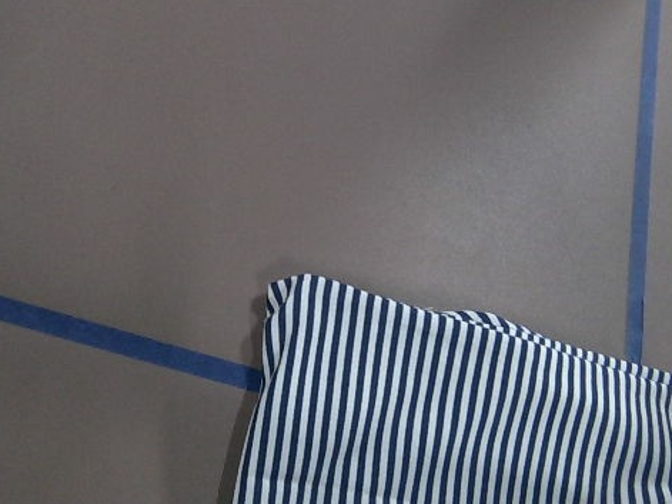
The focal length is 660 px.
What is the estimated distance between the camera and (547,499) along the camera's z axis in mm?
292

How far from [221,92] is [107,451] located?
0.178 m

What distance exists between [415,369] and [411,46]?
179mm

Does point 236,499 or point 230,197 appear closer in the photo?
point 236,499

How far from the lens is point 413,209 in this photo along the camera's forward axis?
0.333m

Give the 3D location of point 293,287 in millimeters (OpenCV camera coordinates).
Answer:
(-19, 16, 297)

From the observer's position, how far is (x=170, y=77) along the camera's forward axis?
0.327m

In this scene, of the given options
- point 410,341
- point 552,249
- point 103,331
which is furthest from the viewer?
point 552,249

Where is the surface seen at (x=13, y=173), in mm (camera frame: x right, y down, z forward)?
(-144, -35, 292)

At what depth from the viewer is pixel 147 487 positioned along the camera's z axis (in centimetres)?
26.7

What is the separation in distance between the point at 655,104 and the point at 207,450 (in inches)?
12.54

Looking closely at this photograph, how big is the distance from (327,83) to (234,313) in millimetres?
131

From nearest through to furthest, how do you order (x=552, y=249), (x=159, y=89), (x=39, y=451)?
1. (x=39, y=451)
2. (x=159, y=89)
3. (x=552, y=249)

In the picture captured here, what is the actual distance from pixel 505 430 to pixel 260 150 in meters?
0.173

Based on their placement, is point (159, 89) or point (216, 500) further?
point (159, 89)

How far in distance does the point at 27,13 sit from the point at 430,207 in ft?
0.711

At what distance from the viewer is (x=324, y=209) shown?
0.321 metres

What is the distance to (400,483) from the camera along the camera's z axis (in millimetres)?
280

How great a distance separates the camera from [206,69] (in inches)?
13.10

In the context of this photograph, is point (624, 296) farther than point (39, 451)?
Yes

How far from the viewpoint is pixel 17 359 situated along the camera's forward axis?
26.6 centimetres

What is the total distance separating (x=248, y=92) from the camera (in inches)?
13.15

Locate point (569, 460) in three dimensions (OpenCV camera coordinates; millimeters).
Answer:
(105, 93, 298)
